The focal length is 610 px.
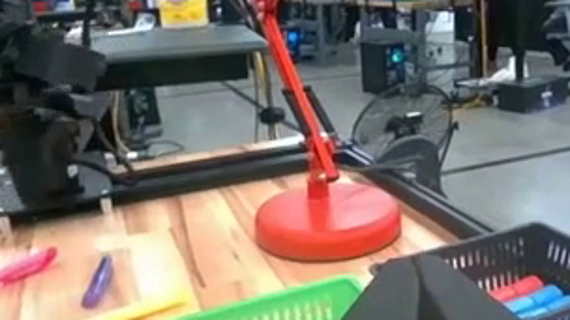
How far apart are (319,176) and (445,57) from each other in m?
4.793

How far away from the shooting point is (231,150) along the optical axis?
34.95 inches

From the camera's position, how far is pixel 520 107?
4372mm

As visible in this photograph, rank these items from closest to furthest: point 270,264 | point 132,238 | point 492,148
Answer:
point 270,264 → point 132,238 → point 492,148

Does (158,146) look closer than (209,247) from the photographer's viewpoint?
No

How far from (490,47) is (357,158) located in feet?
13.912

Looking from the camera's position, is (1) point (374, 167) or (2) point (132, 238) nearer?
(2) point (132, 238)

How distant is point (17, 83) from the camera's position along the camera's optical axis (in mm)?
508

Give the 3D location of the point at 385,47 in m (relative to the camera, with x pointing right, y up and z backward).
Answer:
(0.763, 0.845, -4.552)

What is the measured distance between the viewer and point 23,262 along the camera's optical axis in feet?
1.977

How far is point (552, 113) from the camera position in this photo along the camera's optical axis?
4.130m

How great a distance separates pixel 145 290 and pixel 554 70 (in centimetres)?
493.0

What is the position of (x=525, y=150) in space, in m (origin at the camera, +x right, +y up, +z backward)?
(1.396, 0.056, -3.387)

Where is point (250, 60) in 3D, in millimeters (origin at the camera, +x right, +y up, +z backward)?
(-58, 176, -1104)

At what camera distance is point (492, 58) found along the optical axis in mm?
4785

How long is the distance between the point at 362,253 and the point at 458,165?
281.8 centimetres

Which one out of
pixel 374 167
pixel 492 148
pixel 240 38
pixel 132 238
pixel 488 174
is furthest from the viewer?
pixel 492 148

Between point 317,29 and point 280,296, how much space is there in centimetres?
532.9

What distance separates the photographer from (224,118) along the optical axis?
4511mm

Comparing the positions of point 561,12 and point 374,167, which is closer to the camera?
point 374,167

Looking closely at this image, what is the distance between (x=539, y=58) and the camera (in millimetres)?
4867

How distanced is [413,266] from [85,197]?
2.276 ft

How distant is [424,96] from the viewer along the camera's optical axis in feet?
11.548
